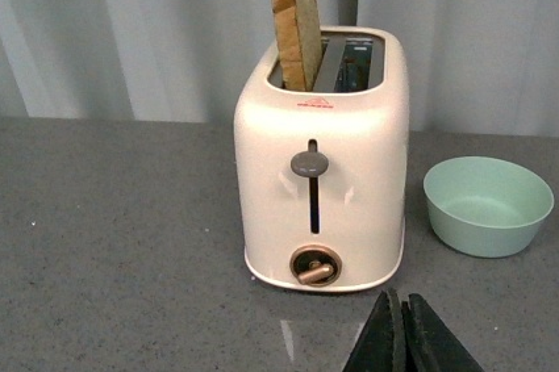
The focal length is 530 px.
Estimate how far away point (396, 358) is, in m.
0.078
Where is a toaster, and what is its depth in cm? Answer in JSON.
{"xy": [321, 180], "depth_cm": 35.2}
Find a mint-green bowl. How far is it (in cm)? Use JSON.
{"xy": [488, 205], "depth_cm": 53.1}
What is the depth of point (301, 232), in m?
0.378
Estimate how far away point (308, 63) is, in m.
0.414
